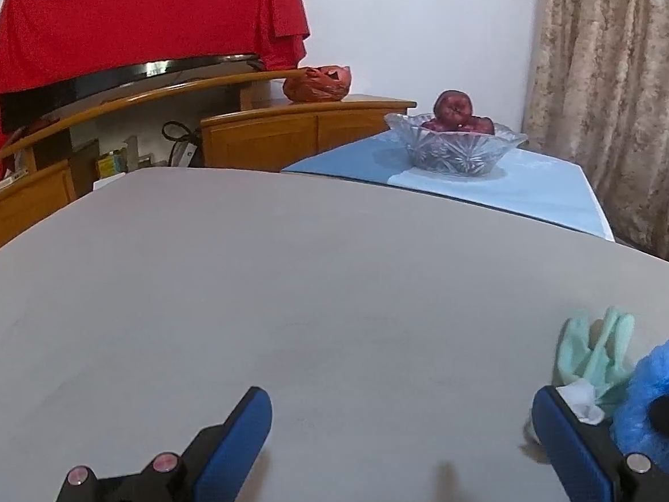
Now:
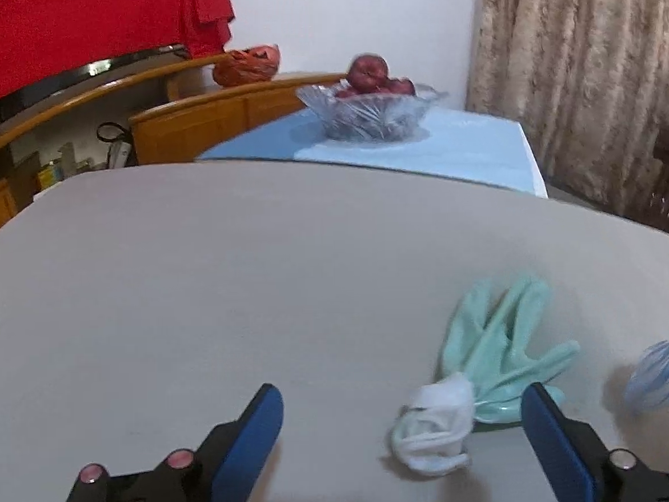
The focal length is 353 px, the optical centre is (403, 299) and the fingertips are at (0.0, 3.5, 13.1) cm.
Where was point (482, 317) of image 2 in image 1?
[587, 340]
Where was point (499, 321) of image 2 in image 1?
[603, 342]
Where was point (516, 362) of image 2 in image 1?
[618, 374]
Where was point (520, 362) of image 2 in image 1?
[620, 374]
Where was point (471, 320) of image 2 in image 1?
[580, 342]
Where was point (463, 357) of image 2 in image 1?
[575, 371]
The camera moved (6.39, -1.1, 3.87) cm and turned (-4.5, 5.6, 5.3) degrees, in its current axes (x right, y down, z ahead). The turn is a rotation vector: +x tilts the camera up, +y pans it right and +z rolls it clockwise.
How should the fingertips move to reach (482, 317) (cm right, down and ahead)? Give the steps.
In image 1: (587, 340)
Lens distortion: too large to triangulate
Estimated depth ≈ 21.4 cm
Right of the camera = (x − centre x) × depth / focal length = (482 − 403) × 21.4 / 353 = 4.8 cm
Down from the camera = (y − centre y) × depth / focal length = (317 − 299) × 21.4 / 353 = 1.1 cm
Offset = (right, down, depth) − fingertips = (4.8, 1.1, 21.4) − (0.0, 3.5, 13.1) = (4.8, -2.4, 8.3) cm
Would the fingertips close on that exact spot? no
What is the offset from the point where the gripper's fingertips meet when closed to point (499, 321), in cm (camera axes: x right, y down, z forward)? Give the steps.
In image 1: (603, 342)
Lens distortion: too large to triangulate
Estimated depth ≈ 19.3 cm
Right of the camera ≈ 5.4 cm
Down from the camera ≈ 1.3 cm
Offset = (right, down, depth) − fingertips = (5.4, 1.3, 19.3) − (0.0, 3.5, 13.1) = (5.4, -2.2, 6.2) cm
Would the fingertips close on that exact spot? no
